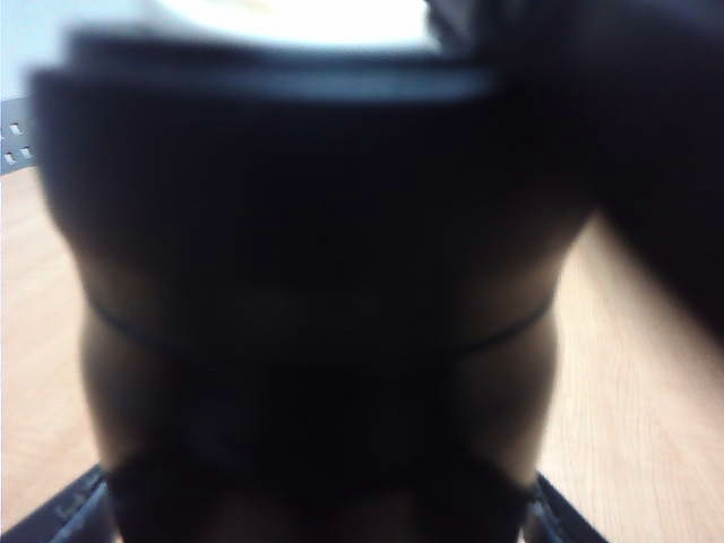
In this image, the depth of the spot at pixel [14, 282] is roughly 42 cm.
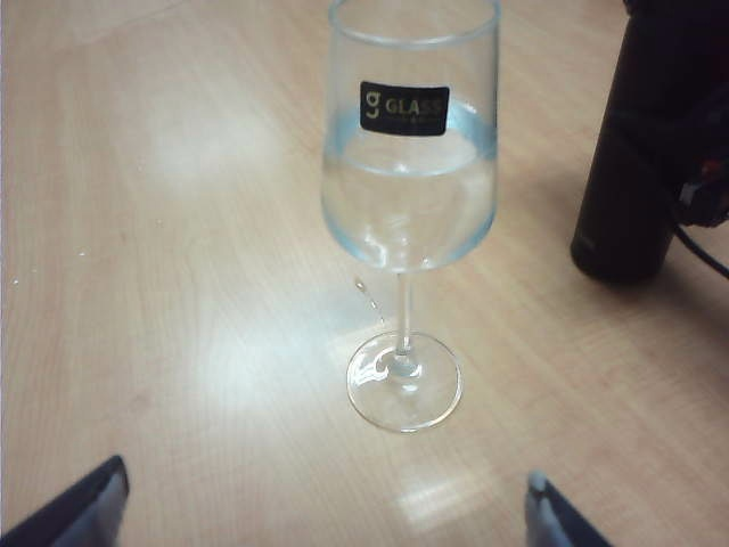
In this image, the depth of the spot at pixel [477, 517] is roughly 27 cm.
